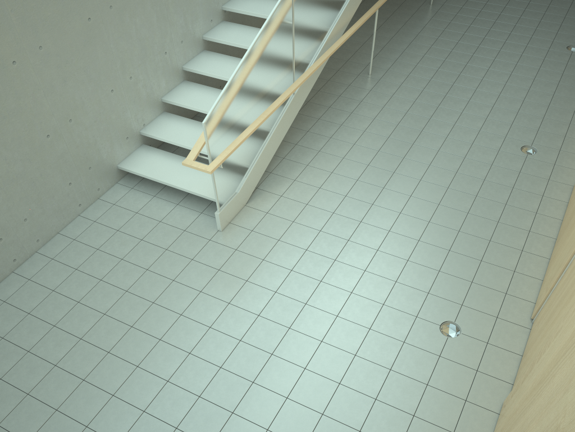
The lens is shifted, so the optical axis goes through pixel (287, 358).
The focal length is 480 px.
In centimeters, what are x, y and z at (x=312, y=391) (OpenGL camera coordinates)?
(21, -26, -393)

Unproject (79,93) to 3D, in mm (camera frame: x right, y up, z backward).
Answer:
(-2048, 2613, -4695)

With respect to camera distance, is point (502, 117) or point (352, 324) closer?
point (352, 324)

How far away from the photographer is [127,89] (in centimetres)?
520

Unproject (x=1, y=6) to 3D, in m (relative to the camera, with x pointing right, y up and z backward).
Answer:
(-2.27, 2.79, -3.78)

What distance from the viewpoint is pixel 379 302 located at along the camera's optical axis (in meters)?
4.45

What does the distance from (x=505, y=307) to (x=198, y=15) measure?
4.95 metres

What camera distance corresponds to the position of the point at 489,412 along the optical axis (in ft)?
12.4

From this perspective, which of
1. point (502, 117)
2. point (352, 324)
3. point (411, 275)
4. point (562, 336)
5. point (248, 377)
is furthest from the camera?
point (502, 117)

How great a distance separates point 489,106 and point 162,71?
420cm

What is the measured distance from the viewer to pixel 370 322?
4321 millimetres

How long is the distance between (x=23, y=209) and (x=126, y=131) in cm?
155

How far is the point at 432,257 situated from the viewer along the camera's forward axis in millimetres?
4768

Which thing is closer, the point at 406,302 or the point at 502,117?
the point at 406,302

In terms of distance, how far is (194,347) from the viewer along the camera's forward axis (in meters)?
4.21

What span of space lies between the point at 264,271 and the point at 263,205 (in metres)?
1.02

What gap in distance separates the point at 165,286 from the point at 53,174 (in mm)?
1634

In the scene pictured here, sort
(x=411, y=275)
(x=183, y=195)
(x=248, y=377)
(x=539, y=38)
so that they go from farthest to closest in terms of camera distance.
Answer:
(x=539, y=38)
(x=183, y=195)
(x=411, y=275)
(x=248, y=377)

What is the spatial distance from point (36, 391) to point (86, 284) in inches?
48.1

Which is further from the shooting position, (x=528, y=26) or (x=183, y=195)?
(x=528, y=26)

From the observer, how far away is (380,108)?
6352 millimetres

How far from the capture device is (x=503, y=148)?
578cm

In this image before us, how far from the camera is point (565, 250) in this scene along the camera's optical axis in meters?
3.98
